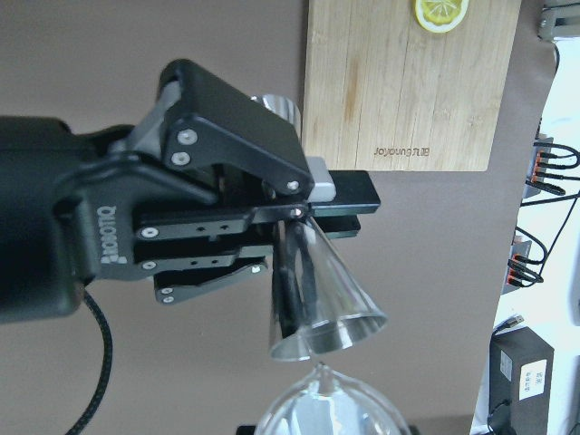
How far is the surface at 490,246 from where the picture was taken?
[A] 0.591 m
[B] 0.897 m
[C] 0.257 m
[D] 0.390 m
A

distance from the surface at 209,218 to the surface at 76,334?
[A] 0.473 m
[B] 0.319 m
A

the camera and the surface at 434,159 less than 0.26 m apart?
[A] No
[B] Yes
A

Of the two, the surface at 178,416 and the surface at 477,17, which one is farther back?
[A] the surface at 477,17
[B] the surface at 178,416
B

